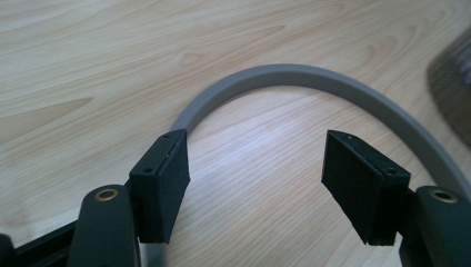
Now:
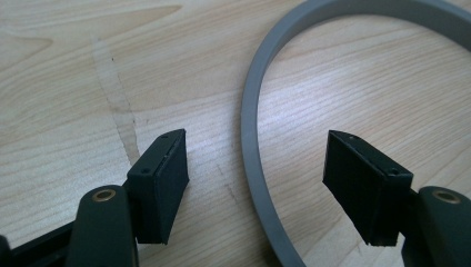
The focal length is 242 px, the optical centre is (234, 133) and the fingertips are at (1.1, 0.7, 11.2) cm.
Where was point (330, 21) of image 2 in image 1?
[240, 97]
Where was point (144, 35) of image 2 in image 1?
[50, 133]
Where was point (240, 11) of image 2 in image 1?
[153, 97]
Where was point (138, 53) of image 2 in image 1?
[41, 155]
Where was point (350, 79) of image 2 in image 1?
[262, 151]
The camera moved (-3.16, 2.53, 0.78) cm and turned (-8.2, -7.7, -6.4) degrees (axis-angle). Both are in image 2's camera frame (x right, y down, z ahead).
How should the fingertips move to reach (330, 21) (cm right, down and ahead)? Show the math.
In image 1: (240, 97)
Lens distortion: small
Without the rotation = (240, 97) rotated by (8.2, 7.7, 6.4) degrees = (280, 63)
Parallax in x = 280 − 330 = -50 px
Pixels from centre = 280 − 234 = 46 px
Depth = (focal length × move right − pixels from centre × move ahead) ÷ parallax = (242 × (-3.16) − 46 × 0.78) ÷ (-50) = (-764.72 − 35.88) ÷ (-50) = -800.6 ÷ (-50) = 16.0 cm
Right of the camera = (x − centre x) × depth ÷ focal length = (330 − 234) × 16.0 ÷ 242 = 6.3 cm
Down from the camera = (y − centre y) × depth ÷ focal length = (21 − 133) × 16.0 ÷ 242 = -7.4 cm
From the fingertips = (right, down, depth) − fingertips = (6.3, -7.4, 16.0) − (1.1, 0.7, 11.2) = (5.2, -8.1, 4.8) cm
Between the fingers? no
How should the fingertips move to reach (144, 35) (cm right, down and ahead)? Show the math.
In image 1: (50, 133)
Lens distortion: small
Without the rotation = (50, 133) rotated by (8.2, 7.7, 6.4) degrees = (97, 82)
Parallax in x = 97 − 144 = -47 px
Pixels from centre = 97 − 234 = -137 px
Depth = (focal length × move right − pixels from centre × move ahead) ÷ parallax = (242 × (-3.16) − (-137) × 0.78) ÷ (-47) = (-764.72 − (-106.86)) ÷ (-47) = -657.86 ÷ (-47) = 14.0 cm
Right of the camera = (x − centre x) × depth ÷ focal length = (144 − 234) × 14.0 ÷ 242 = -5.2 cm
Down from the camera = (y − centre y) × depth ÷ focal length = (35 − 133) × 14.0 ÷ 242 = -5.7 cm
From the fingertips = (right, down, depth) − fingertips = (-5.2, -5.7, 14.0) − (1.1, 0.7, 11.2) = (-6.3, -6.4, 2.8) cm
Between the fingers? no
